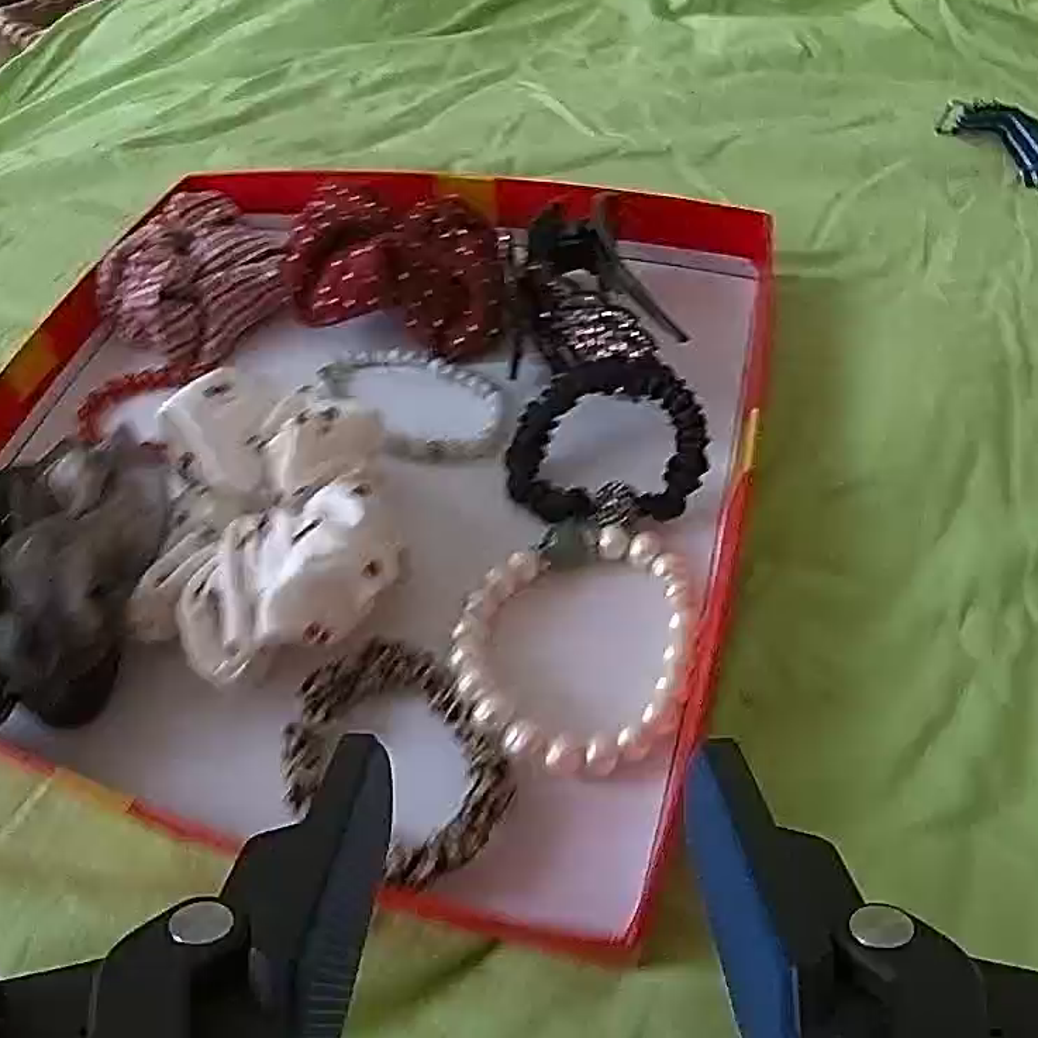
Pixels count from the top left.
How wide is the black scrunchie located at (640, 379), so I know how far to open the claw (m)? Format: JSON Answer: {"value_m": 0.057}
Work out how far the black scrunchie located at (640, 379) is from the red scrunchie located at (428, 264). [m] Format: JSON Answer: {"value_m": 0.088}
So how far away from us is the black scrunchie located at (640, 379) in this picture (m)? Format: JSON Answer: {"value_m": 0.248}
